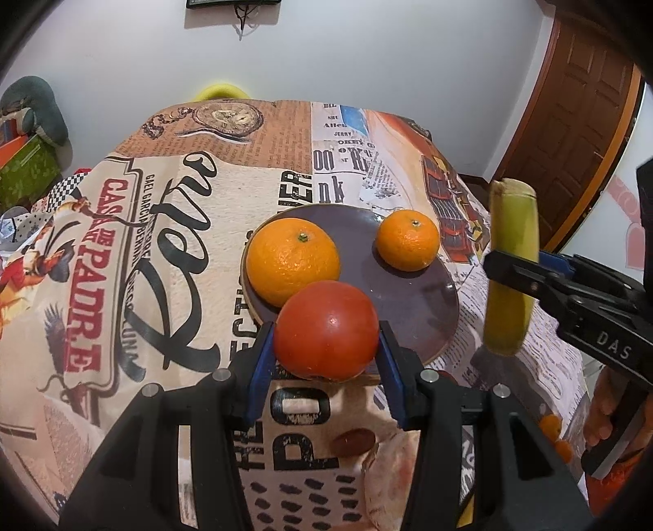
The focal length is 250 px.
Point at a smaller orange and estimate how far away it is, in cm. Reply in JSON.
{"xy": [407, 240], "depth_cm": 21.8}
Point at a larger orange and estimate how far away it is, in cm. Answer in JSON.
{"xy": [293, 260], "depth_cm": 15.7}
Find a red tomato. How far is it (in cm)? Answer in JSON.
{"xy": [326, 332], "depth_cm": 9.4}
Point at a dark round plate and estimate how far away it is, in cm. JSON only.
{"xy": [424, 302], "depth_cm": 21.7}
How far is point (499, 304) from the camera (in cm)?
12.8
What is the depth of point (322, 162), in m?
0.355
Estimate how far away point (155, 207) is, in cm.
22.6
